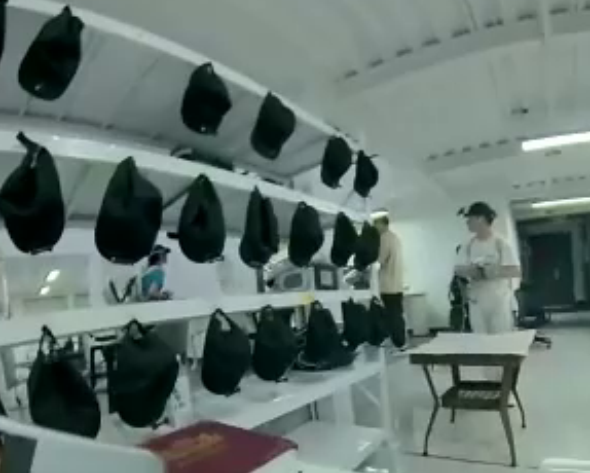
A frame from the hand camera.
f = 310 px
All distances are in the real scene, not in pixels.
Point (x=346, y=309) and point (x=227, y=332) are 2 ft apart.
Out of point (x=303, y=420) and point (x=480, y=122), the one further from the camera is point (x=480, y=122).
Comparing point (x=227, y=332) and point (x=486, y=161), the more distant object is point (x=486, y=161).
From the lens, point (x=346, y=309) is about 5 ft away.
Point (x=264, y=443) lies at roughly 1 ft from the camera.
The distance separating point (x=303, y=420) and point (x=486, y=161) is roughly 12 ft.
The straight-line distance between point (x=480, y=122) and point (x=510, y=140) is 2 ft.
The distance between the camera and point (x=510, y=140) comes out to 11 ft.
